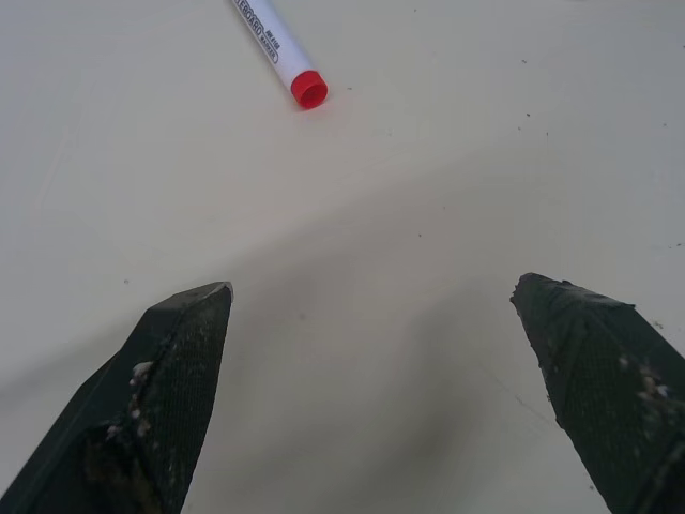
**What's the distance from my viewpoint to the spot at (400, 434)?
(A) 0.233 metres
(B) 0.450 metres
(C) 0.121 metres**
(C)

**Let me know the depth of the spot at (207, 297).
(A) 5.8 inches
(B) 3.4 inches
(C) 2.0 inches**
(B)

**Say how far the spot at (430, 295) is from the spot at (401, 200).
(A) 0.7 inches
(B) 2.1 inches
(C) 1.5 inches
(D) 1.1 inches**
(C)

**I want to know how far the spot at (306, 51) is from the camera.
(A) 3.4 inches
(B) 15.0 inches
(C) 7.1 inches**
(C)

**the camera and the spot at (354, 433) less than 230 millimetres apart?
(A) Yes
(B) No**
(A)

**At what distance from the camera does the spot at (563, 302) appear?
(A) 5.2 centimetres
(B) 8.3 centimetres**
(B)

